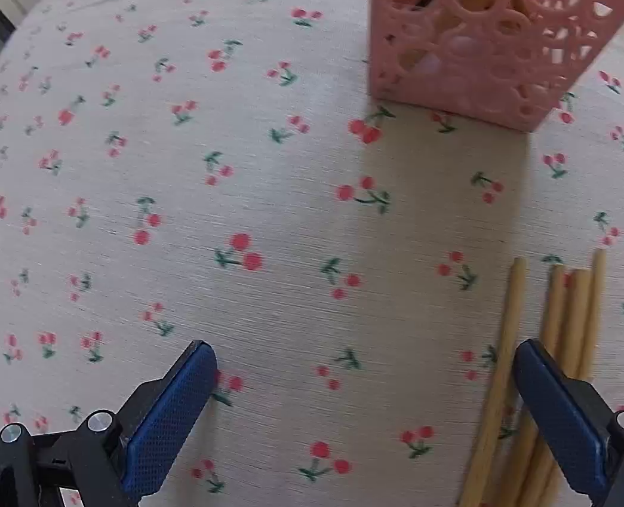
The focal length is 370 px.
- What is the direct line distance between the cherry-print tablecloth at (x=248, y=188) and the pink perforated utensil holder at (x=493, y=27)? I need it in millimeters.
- 95 mm.
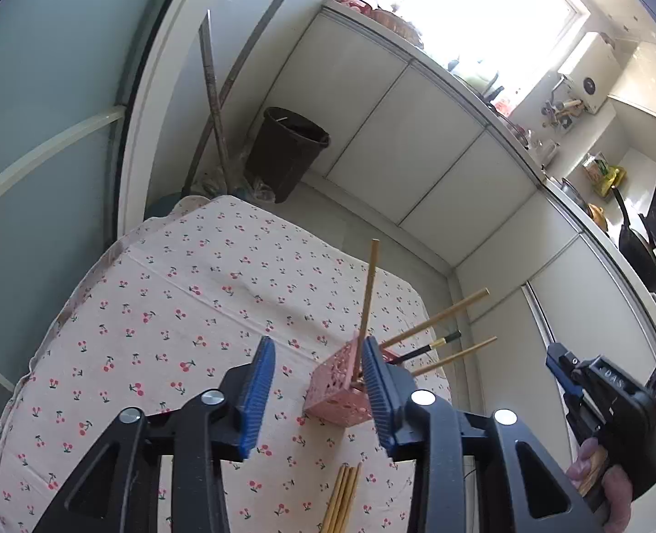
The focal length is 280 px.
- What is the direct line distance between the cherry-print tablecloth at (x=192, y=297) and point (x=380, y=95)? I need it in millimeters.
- 1001 mm.
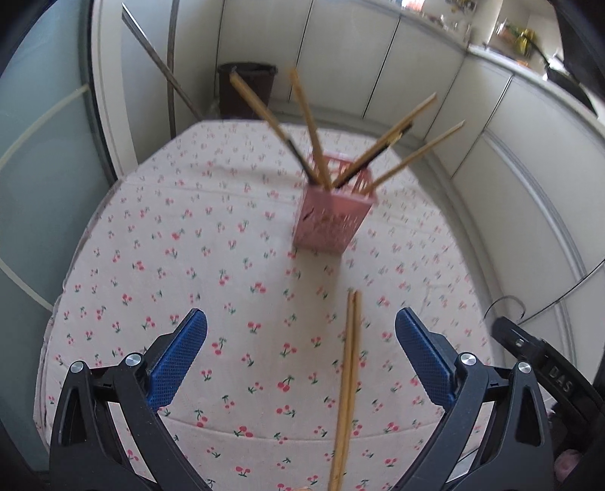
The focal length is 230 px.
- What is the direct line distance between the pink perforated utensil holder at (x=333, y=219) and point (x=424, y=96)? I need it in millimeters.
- 1199 mm.
